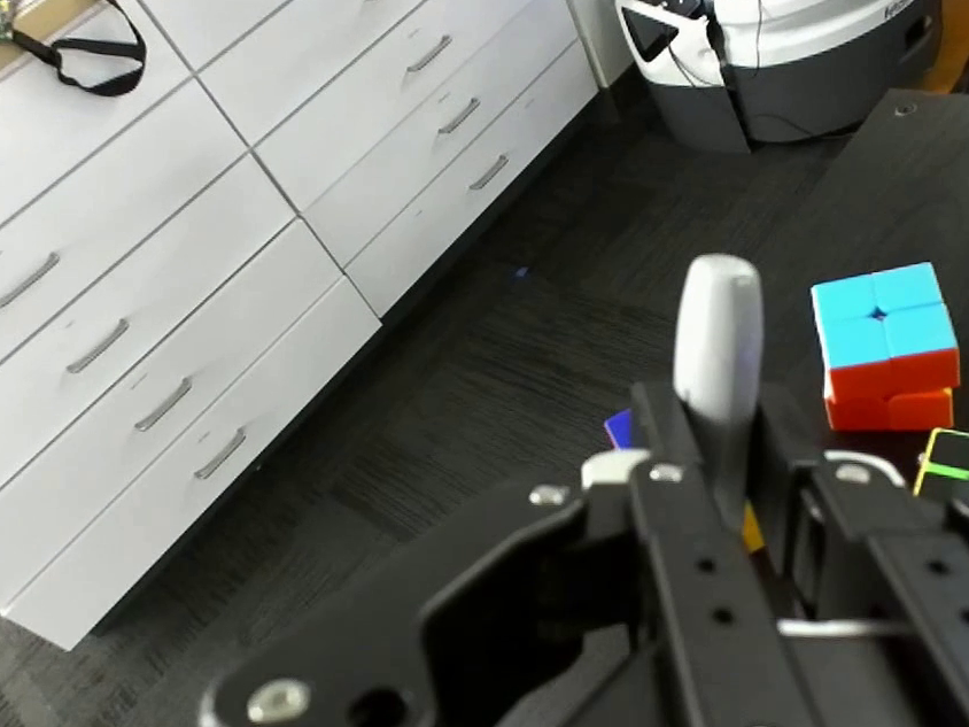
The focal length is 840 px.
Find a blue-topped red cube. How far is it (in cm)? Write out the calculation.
Location: (888, 347)
Edge pixels: (878, 271), (898, 429)
Apparent size = √((898 - 878)² + (429 - 271)²) = 159 px
True size ≈ 7.3 cm
Depth = focal length × true size / apparent size = 840 × 7.3 / 159 = 38.6 cm
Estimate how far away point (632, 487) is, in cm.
12.6
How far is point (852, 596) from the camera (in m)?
0.109
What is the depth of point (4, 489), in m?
1.399
